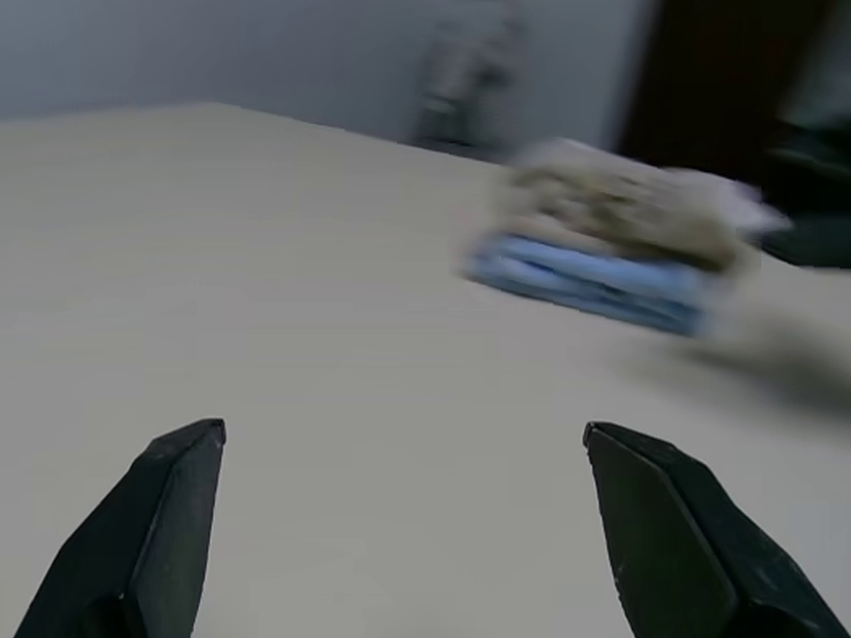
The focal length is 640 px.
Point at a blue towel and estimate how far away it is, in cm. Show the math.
Pixel: (661, 295)
Opposite edges: (582, 309), (595, 255)
Span in the image = √((595 - 582)² + (309 - 255)²) = 56 px
Physical span ≈ 3.9 cm
Depth = focal length · physical span / span in the image = 640 · 3.9 / 56 = 44.6 cm
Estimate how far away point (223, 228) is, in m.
0.59
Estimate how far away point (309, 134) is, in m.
1.06
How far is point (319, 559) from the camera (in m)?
0.24
